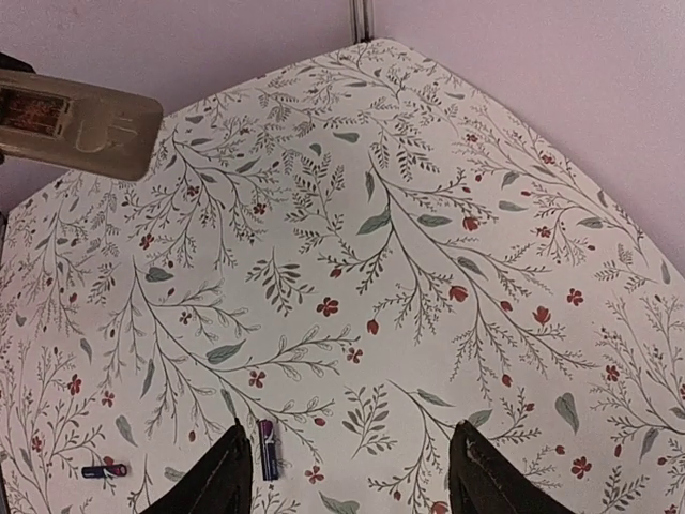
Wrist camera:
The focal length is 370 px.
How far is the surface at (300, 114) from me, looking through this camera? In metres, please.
around 0.434 m
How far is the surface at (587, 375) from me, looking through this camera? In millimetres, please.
around 231 mm
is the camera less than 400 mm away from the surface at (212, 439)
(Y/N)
Y
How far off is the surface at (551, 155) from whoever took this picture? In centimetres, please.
around 36.4 cm
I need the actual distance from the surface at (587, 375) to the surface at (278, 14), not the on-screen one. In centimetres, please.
around 63.0 cm
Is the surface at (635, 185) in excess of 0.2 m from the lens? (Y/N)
Y
